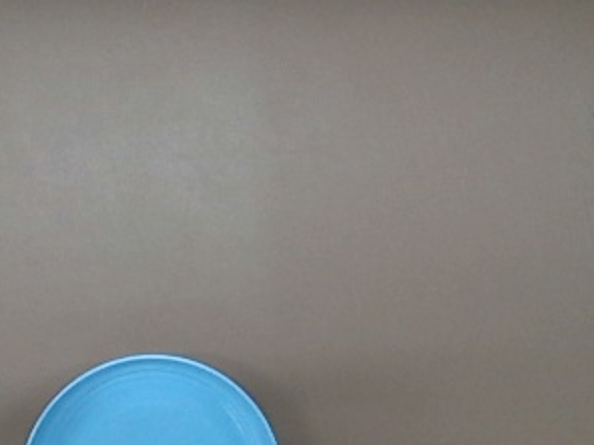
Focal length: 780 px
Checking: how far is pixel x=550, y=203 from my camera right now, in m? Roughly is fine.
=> Approximately 0.67 m.
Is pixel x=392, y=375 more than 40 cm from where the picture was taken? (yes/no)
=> Yes.
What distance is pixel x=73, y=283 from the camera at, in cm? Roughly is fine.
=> Approximately 59 cm.
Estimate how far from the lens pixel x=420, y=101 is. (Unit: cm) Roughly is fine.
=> Approximately 65 cm.
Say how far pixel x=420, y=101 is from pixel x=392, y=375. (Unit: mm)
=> Approximately 222 mm.
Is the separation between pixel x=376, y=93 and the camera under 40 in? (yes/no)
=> Yes.
